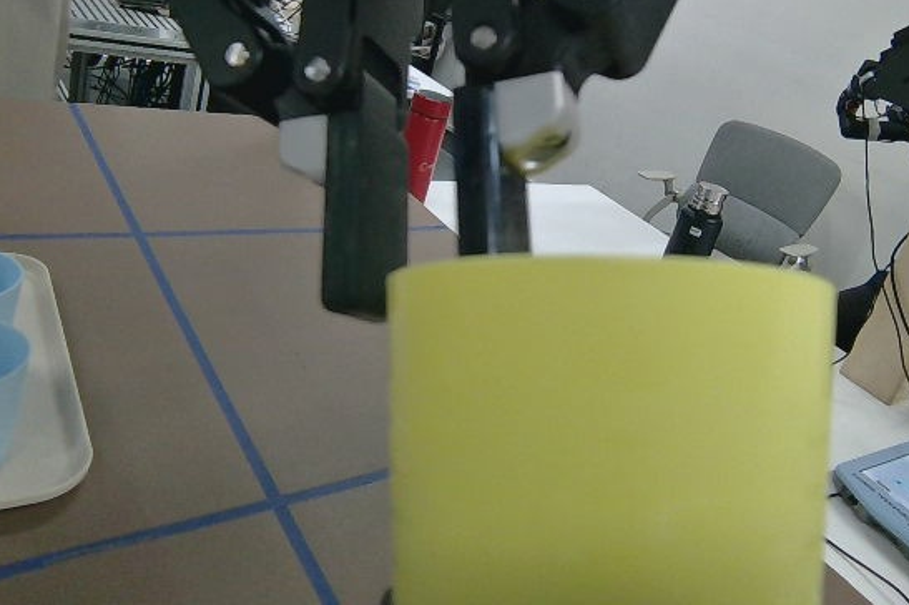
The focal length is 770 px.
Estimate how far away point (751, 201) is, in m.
2.540
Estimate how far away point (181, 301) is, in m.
0.730
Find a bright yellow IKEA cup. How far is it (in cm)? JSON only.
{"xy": [609, 439], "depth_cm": 10.8}
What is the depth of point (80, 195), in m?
0.860
